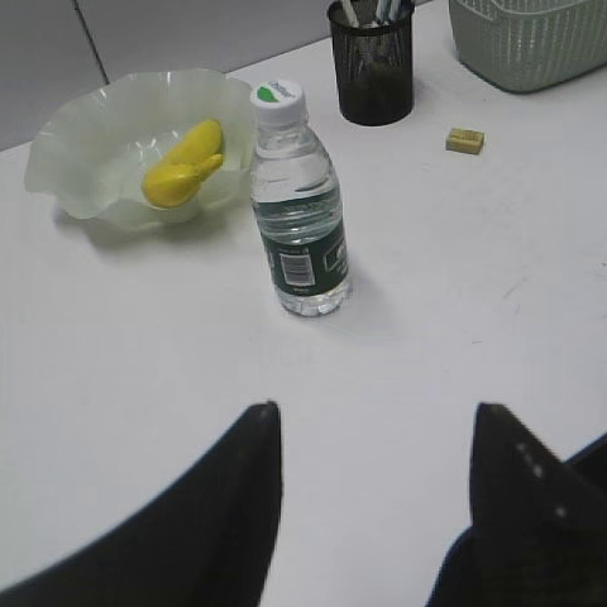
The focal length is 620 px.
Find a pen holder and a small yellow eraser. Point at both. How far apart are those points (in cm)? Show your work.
Pen holder: pixel (373, 53), depth ≈ 57.6 cm
Small yellow eraser: pixel (468, 142), depth ≈ 58.1 cm
Offset in the image plane ≈ 12.0 cm
Depth offset = 58.1 - 57.6 = 0.5 cm
Distance = √(offset in the image plane² + depth offset²) = √(12.0² + 0.5²) = 12.0 cm
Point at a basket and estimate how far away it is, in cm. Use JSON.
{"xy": [525, 44], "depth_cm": 59.7}
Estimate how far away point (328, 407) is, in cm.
41.1
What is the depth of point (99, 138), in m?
0.604
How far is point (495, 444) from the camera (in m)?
0.100
